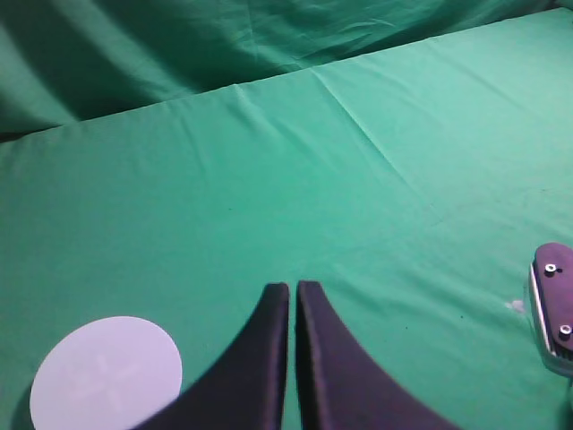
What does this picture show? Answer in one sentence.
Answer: A pale round disc lies on a surface covered in smooth green cloth, with a dark maroon piece with metal screws at the right edge and a dark shape at the bottom.
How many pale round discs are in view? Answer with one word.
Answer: One
What is the distance between the camera and the surface at (x=172, y=335), in centimetres?
Answer: ~41.1 centimeters.
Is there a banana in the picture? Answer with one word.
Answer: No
Need depth of the white round plate at (x=105, y=372) from the camera. (in centimetres)
Answer: ~38.0 centimeters.
